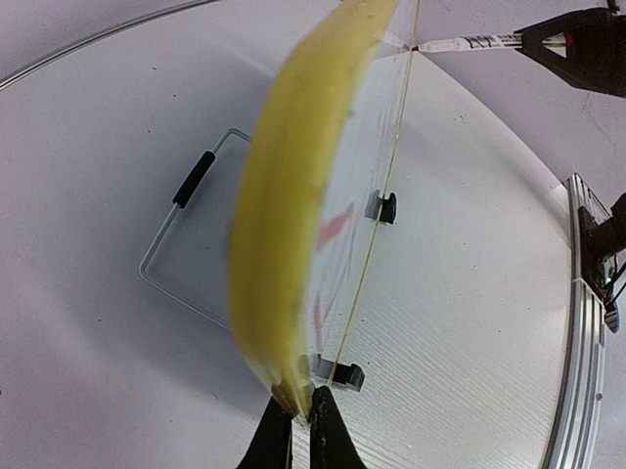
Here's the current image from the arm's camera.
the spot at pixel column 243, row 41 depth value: 0.38 m
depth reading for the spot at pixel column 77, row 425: 0.15 m
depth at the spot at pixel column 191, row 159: 0.27 m
